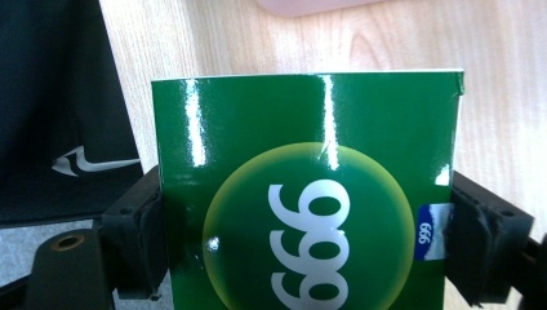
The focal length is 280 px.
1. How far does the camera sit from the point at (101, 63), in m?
0.210 m
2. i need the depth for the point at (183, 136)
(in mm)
70 mm
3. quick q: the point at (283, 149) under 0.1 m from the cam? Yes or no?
yes
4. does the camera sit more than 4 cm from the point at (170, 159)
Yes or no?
yes
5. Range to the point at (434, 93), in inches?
2.7 in
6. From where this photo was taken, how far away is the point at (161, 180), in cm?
7.3 cm
